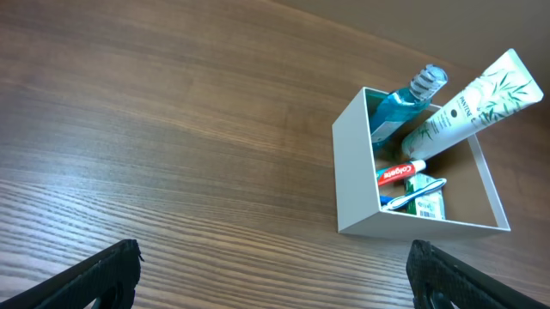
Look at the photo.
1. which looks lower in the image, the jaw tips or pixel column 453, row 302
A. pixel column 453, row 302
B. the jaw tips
A. pixel column 453, row 302
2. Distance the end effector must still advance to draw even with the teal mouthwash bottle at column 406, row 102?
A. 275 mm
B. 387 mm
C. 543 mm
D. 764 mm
A. 275 mm
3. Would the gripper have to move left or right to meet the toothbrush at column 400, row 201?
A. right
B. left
A. right
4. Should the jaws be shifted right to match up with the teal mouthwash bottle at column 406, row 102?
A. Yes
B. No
A. Yes
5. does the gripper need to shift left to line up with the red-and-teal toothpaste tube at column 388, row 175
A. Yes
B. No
B. No
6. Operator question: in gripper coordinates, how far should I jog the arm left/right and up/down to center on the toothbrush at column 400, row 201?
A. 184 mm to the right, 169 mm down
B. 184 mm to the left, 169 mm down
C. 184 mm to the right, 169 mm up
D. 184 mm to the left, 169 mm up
A. 184 mm to the right, 169 mm down
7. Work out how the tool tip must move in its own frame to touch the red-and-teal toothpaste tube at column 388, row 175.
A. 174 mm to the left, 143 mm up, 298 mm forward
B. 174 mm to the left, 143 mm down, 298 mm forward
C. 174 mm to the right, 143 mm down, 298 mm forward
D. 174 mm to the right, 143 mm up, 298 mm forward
C. 174 mm to the right, 143 mm down, 298 mm forward
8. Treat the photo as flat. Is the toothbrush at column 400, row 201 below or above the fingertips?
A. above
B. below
A. above
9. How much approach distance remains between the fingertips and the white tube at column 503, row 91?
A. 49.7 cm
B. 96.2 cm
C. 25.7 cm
C. 25.7 cm
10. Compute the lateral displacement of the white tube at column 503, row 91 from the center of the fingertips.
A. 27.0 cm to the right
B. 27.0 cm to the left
A. 27.0 cm to the right
